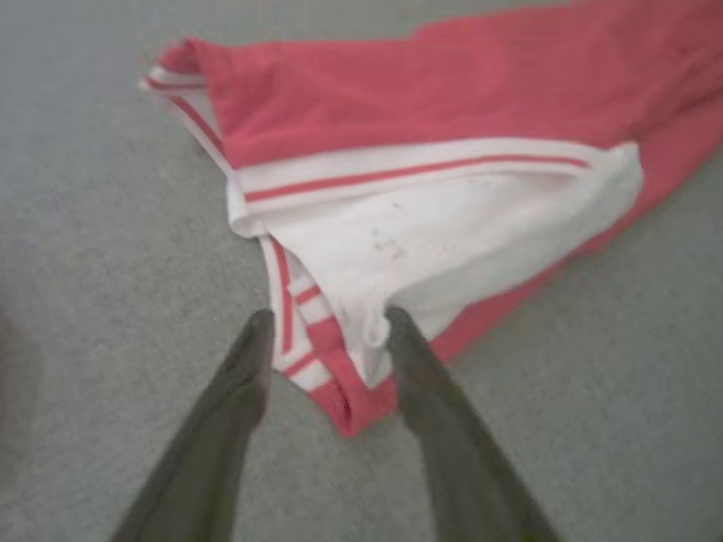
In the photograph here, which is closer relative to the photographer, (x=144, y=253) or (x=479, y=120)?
(x=144, y=253)

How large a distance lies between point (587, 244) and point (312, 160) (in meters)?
0.128

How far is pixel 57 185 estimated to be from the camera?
5.61 inches

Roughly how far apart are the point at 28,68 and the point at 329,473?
9.46 inches

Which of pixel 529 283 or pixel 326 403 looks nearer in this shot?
pixel 326 403

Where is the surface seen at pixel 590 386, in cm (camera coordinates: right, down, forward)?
(9.3, 4.8, 15.5)

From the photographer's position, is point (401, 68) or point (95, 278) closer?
point (95, 278)

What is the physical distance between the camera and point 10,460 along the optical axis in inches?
4.05

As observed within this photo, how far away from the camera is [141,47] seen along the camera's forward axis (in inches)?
7.23

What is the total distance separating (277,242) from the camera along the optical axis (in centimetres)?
14.3

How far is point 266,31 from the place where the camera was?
199 mm

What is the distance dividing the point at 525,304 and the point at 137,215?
0.165 metres

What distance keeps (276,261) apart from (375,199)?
0.046 meters

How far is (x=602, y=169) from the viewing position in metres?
0.145

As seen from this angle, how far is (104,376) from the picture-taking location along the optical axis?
0.118m

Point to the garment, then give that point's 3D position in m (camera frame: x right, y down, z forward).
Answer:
(411, 98), at (0.022, -0.076, 0.168)

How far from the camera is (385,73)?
17.0cm

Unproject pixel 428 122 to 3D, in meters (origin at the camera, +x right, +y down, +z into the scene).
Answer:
(0.029, -0.064, 0.163)
